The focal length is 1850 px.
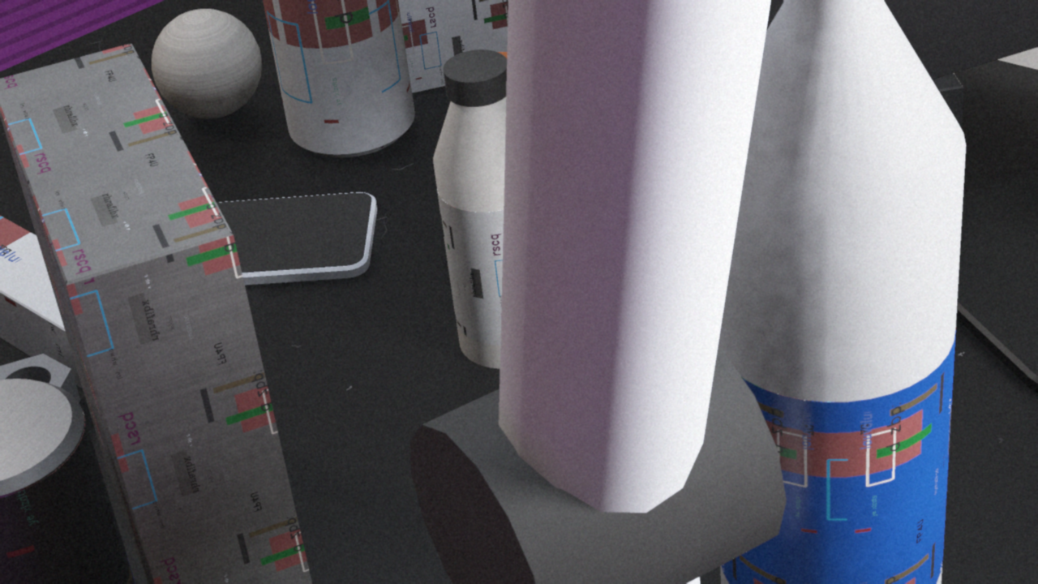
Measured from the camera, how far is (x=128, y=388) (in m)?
0.672

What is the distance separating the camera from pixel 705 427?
0.559m

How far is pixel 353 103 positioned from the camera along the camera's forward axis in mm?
1069

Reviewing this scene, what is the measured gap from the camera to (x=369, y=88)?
1.067 metres

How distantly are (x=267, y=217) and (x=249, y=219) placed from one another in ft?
0.033

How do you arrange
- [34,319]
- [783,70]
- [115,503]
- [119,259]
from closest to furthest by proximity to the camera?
[783,70]
[119,259]
[115,503]
[34,319]

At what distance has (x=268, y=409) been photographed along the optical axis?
70.1 centimetres

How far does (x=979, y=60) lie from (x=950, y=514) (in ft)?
0.661

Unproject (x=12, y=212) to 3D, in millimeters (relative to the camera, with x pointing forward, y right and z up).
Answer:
(1083, -296, 47)

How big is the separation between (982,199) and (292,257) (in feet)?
1.214

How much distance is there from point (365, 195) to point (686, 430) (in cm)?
54.0

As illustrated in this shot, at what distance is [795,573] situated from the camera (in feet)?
2.277

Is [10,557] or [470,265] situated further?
[470,265]

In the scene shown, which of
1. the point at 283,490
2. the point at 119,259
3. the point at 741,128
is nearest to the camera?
the point at 741,128

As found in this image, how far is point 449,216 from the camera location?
0.878m

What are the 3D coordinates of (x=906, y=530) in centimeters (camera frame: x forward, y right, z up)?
(68.4, 14.3, -8.8)

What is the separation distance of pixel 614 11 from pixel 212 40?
0.730 m

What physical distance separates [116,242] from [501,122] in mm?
245

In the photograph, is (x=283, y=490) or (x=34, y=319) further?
(x=34, y=319)

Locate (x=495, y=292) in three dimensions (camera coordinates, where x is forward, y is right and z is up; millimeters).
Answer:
(893, -12, 0)

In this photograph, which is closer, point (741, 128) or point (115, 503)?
point (741, 128)

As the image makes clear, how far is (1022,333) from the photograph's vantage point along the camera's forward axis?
34.99 inches

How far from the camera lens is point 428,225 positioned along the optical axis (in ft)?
3.380
